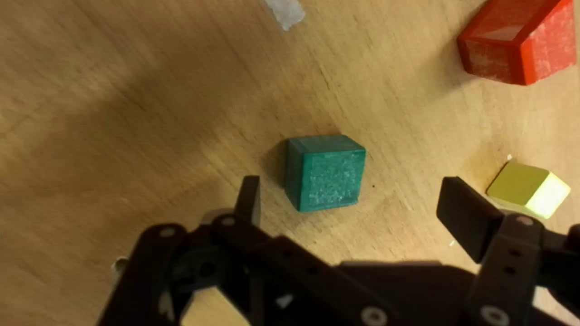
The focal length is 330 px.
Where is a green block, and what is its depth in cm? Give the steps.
Pixel: (334, 179)
Opposite edges: (284, 175), (363, 171)
Size in the image = sqrt((363 - 284)^2 + (175 - 171)^2) = 79 px
True size ≈ 4.1 cm
Distance from the camera = focal length * true size / size in the image = 330 * 4.1 / 79 = 17.1 cm
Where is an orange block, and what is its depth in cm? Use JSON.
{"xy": [512, 50], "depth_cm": 16.0}
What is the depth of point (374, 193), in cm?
20.8
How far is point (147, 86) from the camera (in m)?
0.145
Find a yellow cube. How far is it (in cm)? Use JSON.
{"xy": [526, 187], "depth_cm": 21.8}
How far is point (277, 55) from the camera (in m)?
0.158
